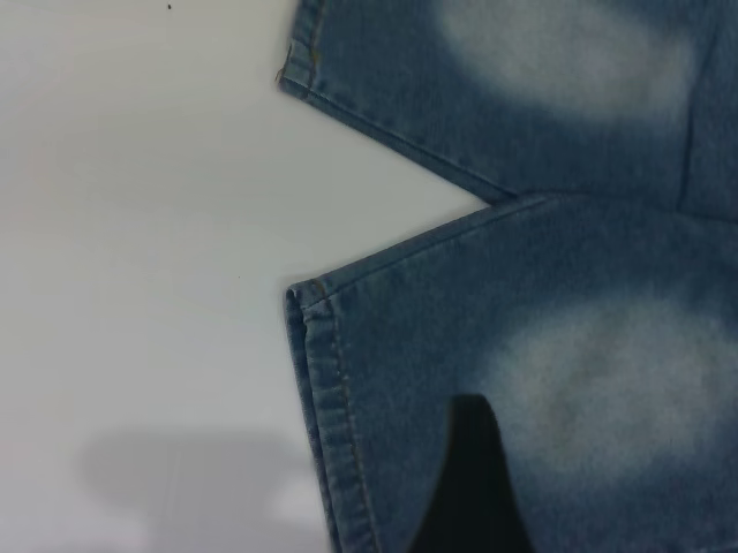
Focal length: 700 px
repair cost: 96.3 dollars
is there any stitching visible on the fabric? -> yes, there's stitching along the edges of the fabric.
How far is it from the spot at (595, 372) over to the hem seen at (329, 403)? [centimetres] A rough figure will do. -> 13 centimeters
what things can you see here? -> denim shorts or pants, a white surface, a dark gripper tip
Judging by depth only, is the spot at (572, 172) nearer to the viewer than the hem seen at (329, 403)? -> No
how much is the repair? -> 96.3 dollars
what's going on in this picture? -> a blue denim garment with faded patches is lying flat on a white surface, with a blurry dark gripper finger poking in from the bottom.
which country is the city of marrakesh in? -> marrakesh is in morocco.
